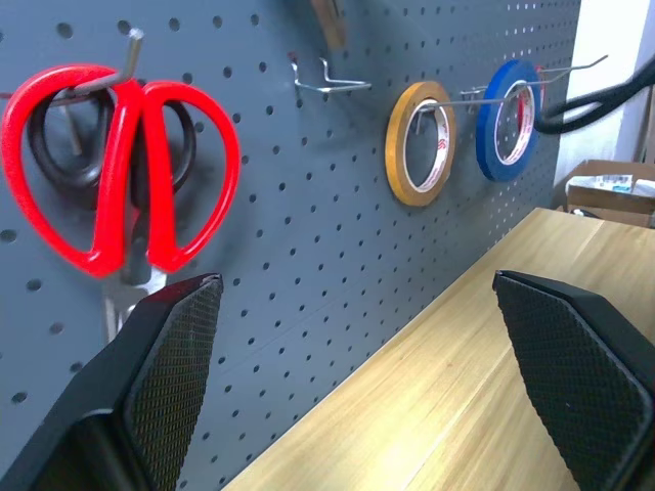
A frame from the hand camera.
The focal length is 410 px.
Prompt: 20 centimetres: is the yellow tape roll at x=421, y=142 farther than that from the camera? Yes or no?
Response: Yes.

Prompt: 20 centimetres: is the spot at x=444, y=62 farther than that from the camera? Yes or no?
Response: Yes.

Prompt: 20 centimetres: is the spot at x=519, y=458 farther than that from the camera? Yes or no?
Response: Yes.

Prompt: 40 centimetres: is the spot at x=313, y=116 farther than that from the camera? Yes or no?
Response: No.

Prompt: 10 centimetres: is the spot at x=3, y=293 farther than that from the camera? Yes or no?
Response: Yes.

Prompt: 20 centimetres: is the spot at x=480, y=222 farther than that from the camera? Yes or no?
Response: Yes.

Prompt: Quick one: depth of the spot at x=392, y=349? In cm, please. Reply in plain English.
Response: Seen from the camera, the spot at x=392, y=349 lies at a depth of 40.6 centimetres.

